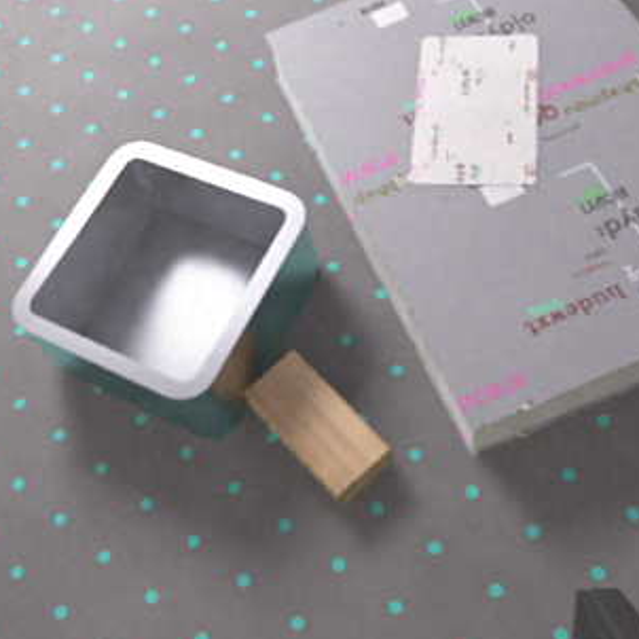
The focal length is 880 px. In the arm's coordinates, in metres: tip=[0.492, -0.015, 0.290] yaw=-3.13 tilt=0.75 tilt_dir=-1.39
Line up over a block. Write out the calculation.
Block: pixel (318, 428)
Spot straight below the gripper: below the image
Offset right in the image ≈ -0.012 m
Offset up in the image ≈ 0.106 m
Image right, in the arm's axes = (cos(yaw), sin(yaw)) = (cos(-3.13), sin(-3.13)) = (-1.000, -0.012)
Image up, in the arm's axes = (-sin(yaw), cos(yaw)) = (0.012, -1.000)
Move = offset right × image right + offset up × image up = -0.012 × (-1.000, -0.012) + 0.106 × (0.012, -1.000) = (0.013, -0.106) m
Target = tip + move = (0.492, -0.015) + (0.013, -0.106) = (0.505, -0.121) m
Distance to move = √(0.013² + (-0.106)²) = 0.107 m
Lined up already (within 0.02 m)? 0.107 ≥ 0.02, so no
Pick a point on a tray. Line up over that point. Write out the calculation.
Tray: pixel (172, 286)
Spot straight below the gripper: below the image
Offset right in the image ≈ -0.083 m
Offset up in the image ≈ 0.187 m
Image right, in the arm's axes = (cos(yaw), sin(yaw)) = (cos(-3.13), sin(-3.13)) = (-1.000, -0.012)
Image up, in the arm's axes = (-sin(yaw), cos(yaw)) = (0.012, -1.000)
Move = offset right × image right + offset up × image up = -0.083 × (-1.000, -0.012) + 0.187 × (0.012, -1.000) = (0.085, -0.186) m
Target = tip + move = (0.492, -0.015) + (0.085, -0.186) = (0.577, -0.201) m
Distance to move = √(0.085² + (-0.186)²) = 0.205 m
Lined up already (within 0.02 m)? 0.205 ≥ 0.02, so no
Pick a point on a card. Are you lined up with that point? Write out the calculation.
Card: pixel (477, 111)
Spot straight below the gripper: below the image
Offset right in the image ≈ 0.068 m
Offset up in the image ≈ 0.247 m
Image right, in the arm's axes = (cos(yaw), sin(yaw)) = (cos(-3.13), sin(-3.13)) = (-1.000, -0.012)
Image up, in the arm's axes = (-sin(yaw), cos(yaw)) = (0.012, -1.000)
Move = offset right × image right + offset up × image up = 0.068 × (-1.000, -0.012) + 0.247 × (0.012, -1.000) = (-0.065, -0.248) m
Target = tip + move = (0.492, -0.015) + (-0.065, -0.248) = (0.427, -0.263) m
Distance to move = √((-0.065)² + (-0.248)²) = 0.256 m
Lined up (within 0.02 m)? 0.256 ≥ 0.02, so no
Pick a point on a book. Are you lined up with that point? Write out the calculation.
Book: pixel (601, 216)
Spot straight below the gripper: below the image
Offset right in the image ≈ 0.112 m
Offset up in the image ≈ 0.185 m
Image right, in the arm's axes = (cos(yaw), sin(yaw)) = (cos(-3.13), sin(-3.13)) = (-1.000, -0.012)
Image up, in the arm's axes = (-sin(yaw), cos(yaw)) = (0.012, -1.000)
Move = offset right × image right + offset up × image up = 0.112 × (-1.000, -0.012) + 0.185 × (0.012, -1.000) = (-0.110, -0.186) m
Target = tip + move = (0.492, -0.015) + (-0.110, -0.186) = (0.382, -0.201) m
Distance to move = √((-0.110)² + (-0.186)²) = 0.216 m
Lined up (within 0.02 m)? 0.216 ≥ 0.02, so no
